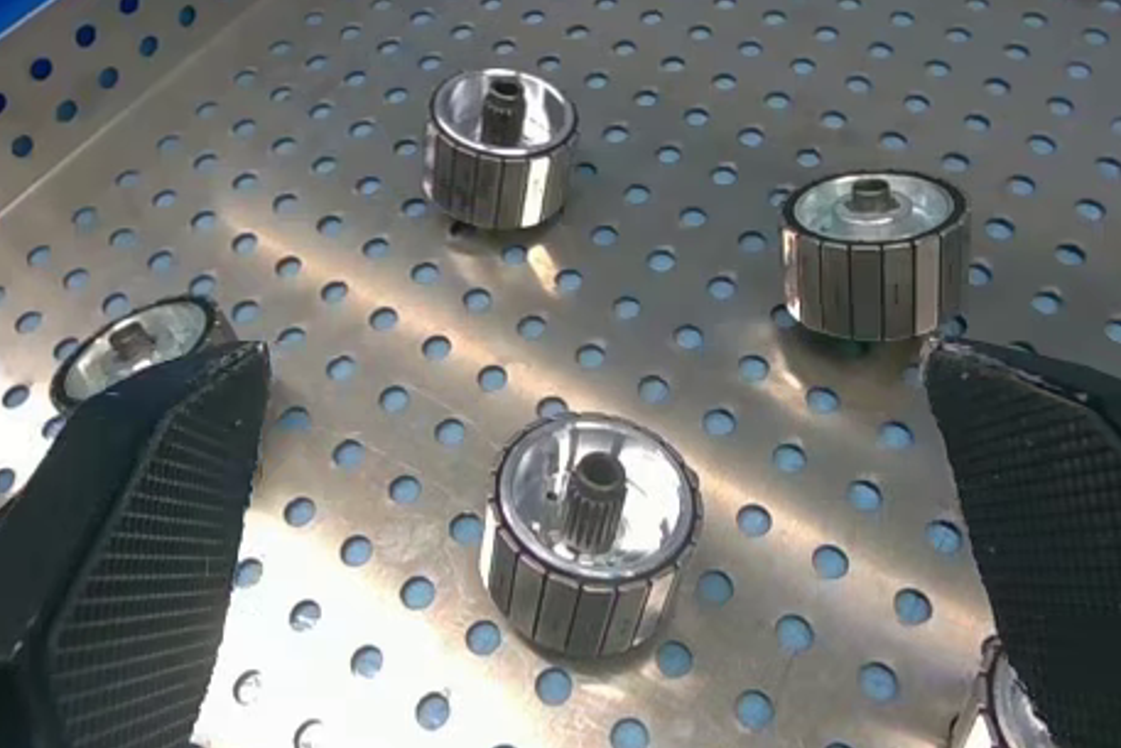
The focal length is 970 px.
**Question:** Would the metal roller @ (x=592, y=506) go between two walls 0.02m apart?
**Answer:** No

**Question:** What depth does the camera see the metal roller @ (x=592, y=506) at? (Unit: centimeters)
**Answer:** The depth is 16.7cm.

